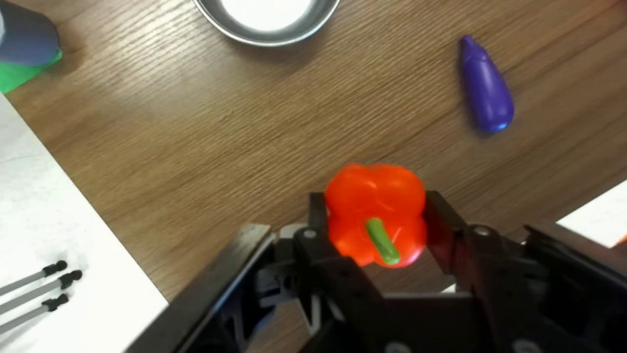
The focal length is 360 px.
Do you have the pepper in sight? True or false?

True.

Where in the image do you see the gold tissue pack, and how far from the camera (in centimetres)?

There isn't a gold tissue pack in this view.

In this picture, how far from the camera is the table at <220, 142>?

The depth is 31.9 cm.

Please determine how far apart the spot at <50, 18> and the spot at <500, 192> are.

Straight line: 42.5 cm.

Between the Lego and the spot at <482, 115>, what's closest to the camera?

I can't see the Lego here.

Locate an eggplant and estimate the distance from the camera (centimetres).

<486, 88>, 31.1 cm

